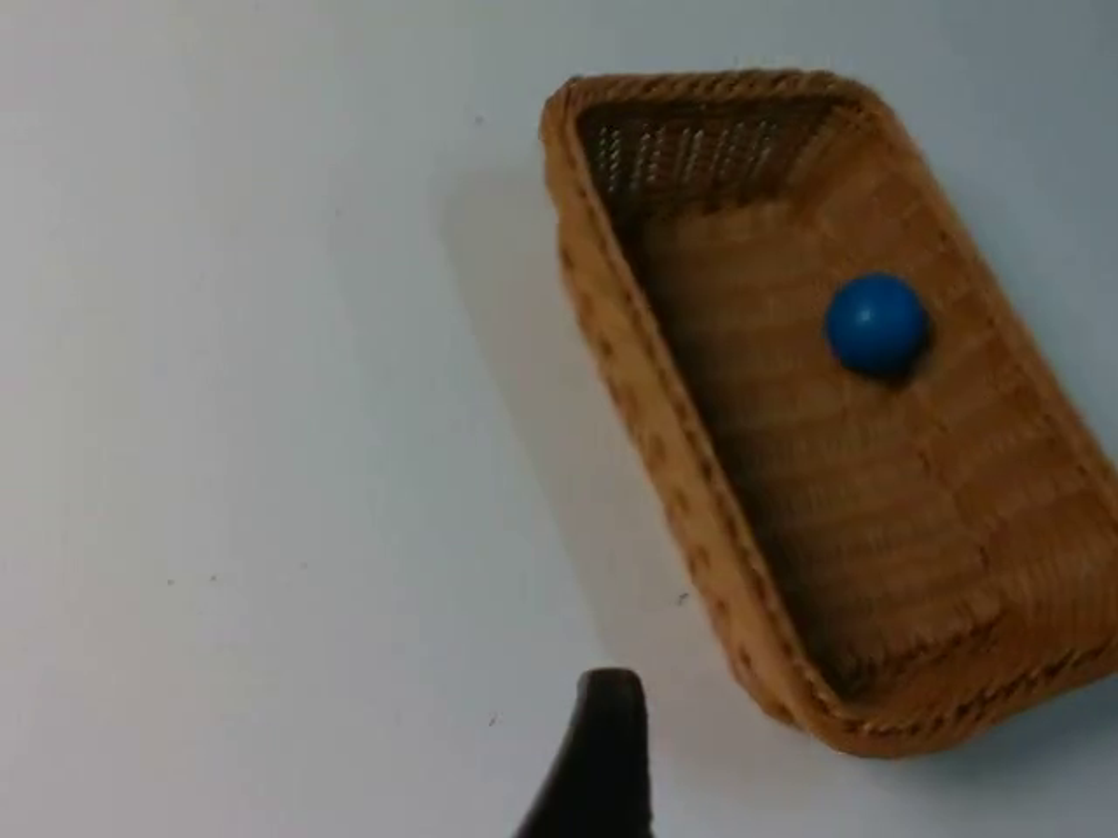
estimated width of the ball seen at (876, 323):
46 mm
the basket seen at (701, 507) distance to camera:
405 mm
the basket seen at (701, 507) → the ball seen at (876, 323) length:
148 mm
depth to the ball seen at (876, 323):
491 mm
